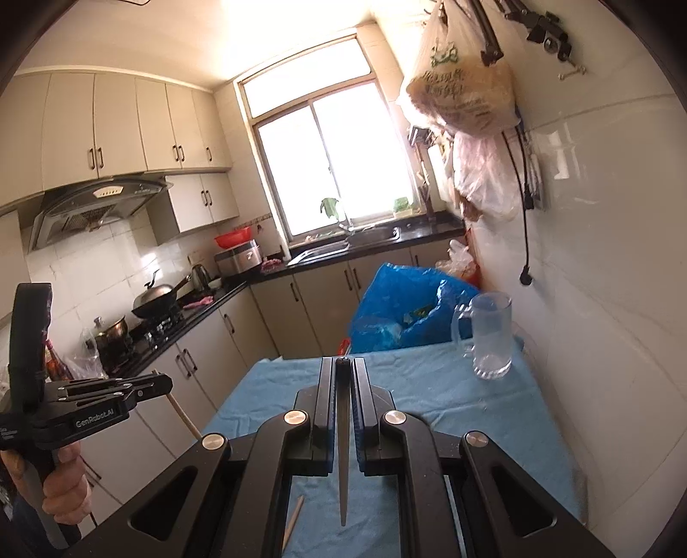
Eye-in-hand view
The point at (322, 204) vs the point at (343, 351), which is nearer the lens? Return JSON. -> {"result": "point at (343, 351)"}
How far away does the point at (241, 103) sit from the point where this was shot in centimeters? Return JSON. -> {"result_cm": 178}
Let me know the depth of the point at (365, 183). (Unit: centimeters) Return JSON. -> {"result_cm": 196}
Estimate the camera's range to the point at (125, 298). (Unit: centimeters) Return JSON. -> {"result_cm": 130}
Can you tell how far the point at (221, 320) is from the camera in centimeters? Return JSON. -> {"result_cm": 146}
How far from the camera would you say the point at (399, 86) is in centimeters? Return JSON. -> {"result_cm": 149}
